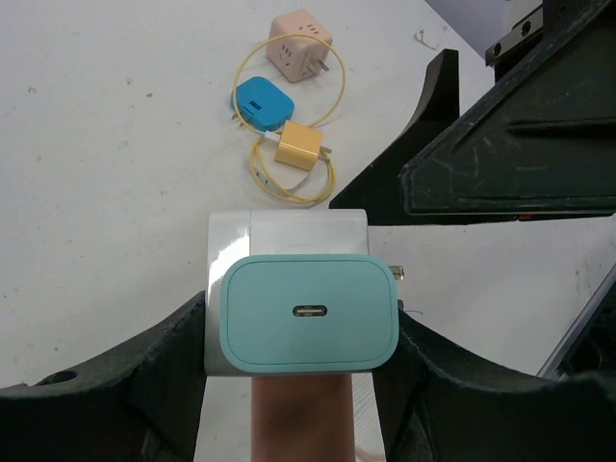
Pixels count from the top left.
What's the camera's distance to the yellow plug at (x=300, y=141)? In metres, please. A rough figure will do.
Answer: 0.38 metres
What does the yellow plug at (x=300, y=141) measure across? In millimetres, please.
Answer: 41 millimetres
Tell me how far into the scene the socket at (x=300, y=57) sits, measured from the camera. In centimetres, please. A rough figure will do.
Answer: 44 centimetres
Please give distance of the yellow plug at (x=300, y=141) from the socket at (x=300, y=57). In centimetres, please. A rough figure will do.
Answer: 13 centimetres
